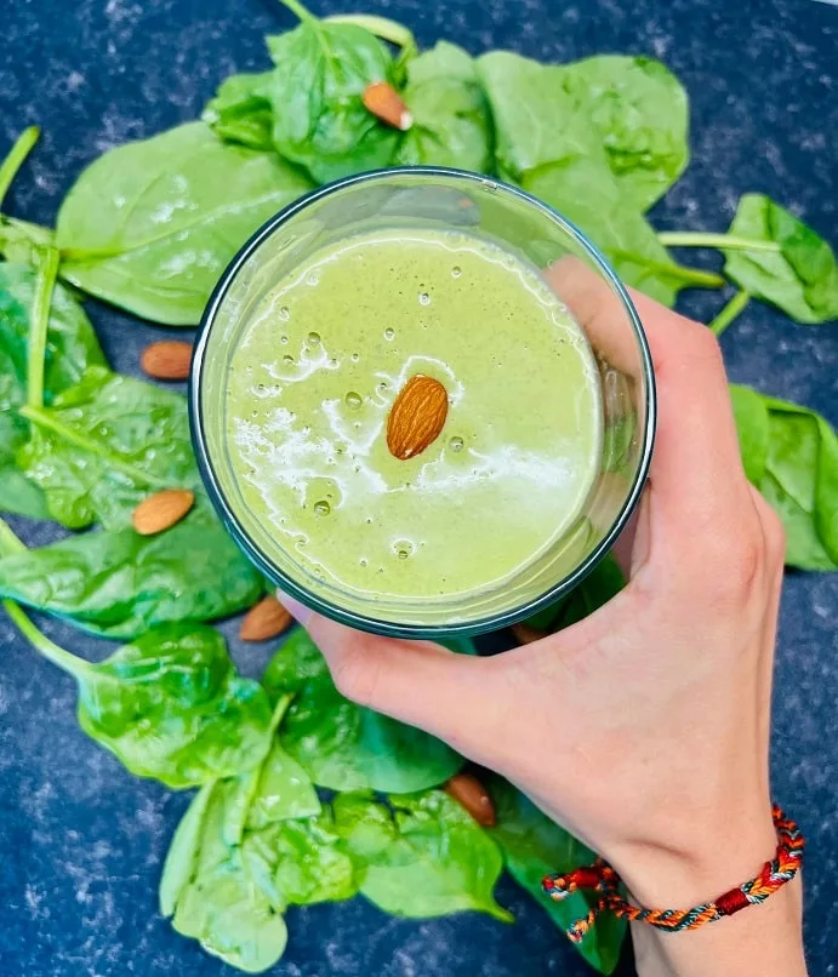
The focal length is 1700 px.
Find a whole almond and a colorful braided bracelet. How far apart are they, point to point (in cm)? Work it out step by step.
Whole almond: pixel (416, 417), depth: about 38.5 cm
Colorful braided bracelet: pixel (680, 918), depth: about 41.8 cm
Difference across the image: about 13.8 cm
Depth difference = 41.8 - 38.5 = 3.3 cm
Distance = sqrt(difference across the image^2 + depth difference^2) = sqrt(13.8^2 + 3.3^2) = 14.2 cm
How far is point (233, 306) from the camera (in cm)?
39.4
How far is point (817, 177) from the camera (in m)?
0.484
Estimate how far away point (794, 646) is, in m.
0.479
